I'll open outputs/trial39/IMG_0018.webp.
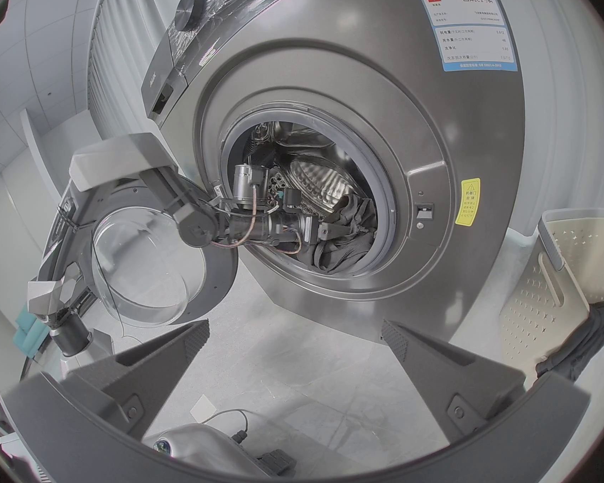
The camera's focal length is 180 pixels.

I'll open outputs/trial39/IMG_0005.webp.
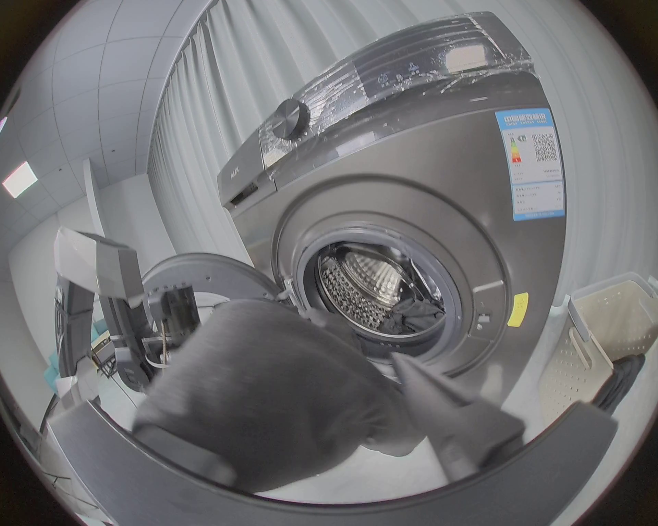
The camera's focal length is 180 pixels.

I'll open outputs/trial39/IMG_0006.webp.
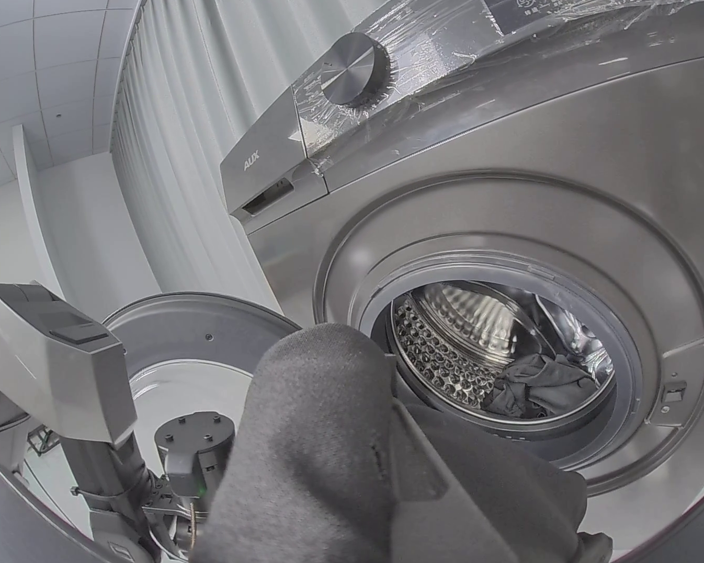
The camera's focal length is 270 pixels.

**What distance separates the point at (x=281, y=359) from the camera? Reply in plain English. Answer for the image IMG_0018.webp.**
Roughly 56.1 centimeters.

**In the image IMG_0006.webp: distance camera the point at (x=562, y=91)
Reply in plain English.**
10.9 centimeters, roughly.

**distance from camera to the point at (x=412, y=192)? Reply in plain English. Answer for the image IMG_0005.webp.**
I'd estimate 18.6 centimeters.

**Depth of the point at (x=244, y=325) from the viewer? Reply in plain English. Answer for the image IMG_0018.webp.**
Depth: 71.1 centimeters.

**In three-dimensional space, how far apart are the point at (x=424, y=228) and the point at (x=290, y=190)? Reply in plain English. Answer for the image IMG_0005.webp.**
About 20.5 centimeters.

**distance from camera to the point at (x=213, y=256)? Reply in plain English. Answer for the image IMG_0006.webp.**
Approximately 173.9 centimeters.

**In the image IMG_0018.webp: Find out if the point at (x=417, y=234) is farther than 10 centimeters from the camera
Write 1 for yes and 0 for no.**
1

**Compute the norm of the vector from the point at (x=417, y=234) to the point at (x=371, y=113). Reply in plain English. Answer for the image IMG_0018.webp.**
Roughly 15.2 centimeters.

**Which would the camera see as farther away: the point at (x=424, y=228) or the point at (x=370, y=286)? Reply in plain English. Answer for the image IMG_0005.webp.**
The point at (x=370, y=286) sits farther back.

